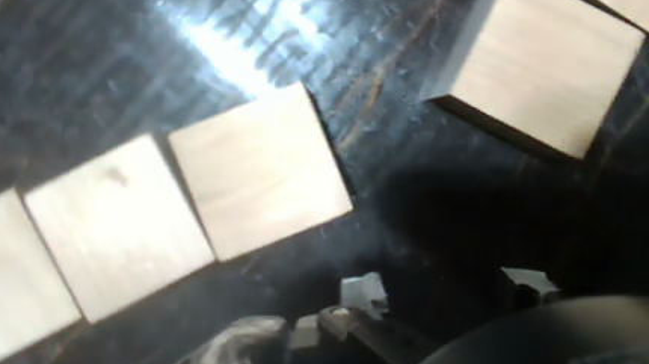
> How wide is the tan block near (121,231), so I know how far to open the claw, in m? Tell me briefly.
In reality, the tan block near (121,231) is 0.047 meters wide.
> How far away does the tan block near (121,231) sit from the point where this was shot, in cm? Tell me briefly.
The tan block near (121,231) appears at a camera distance of 23.3 centimeters.
